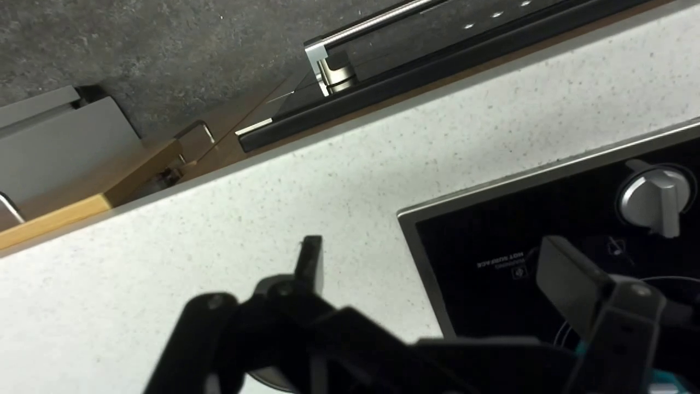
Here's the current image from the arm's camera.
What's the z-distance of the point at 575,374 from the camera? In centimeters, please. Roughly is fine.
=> 8 cm.
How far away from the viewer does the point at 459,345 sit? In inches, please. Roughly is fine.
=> 4 in.
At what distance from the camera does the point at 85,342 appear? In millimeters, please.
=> 372 mm.
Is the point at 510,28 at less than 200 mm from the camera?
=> No.
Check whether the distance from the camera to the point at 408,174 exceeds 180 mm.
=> Yes.
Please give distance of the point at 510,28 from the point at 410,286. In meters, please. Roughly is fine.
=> 0.25 m.
